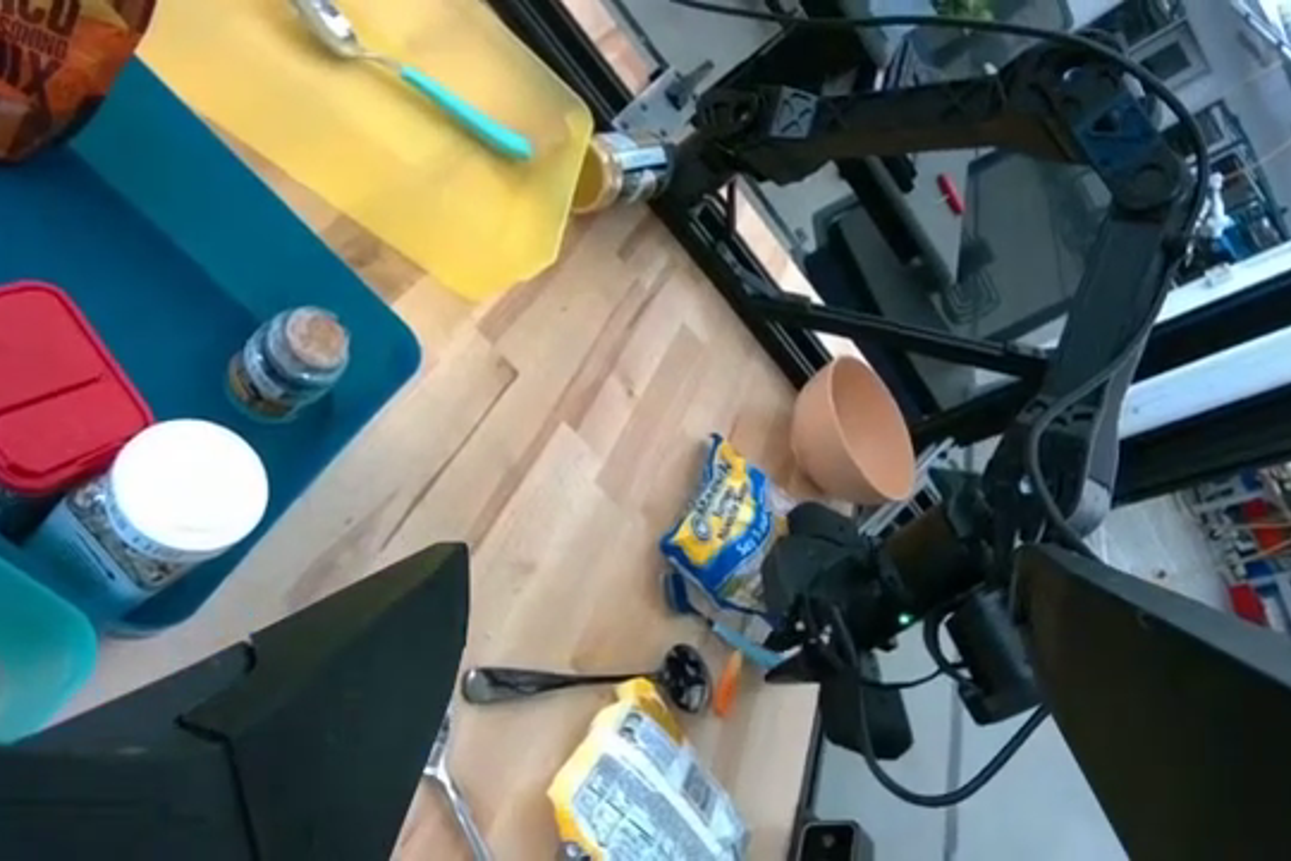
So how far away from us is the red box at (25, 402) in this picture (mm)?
243 mm
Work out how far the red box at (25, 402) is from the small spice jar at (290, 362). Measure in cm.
11.1 cm
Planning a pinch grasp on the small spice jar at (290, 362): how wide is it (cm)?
3.9 cm
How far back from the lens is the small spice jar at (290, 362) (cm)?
34.6 cm
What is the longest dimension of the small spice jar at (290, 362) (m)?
0.060 m
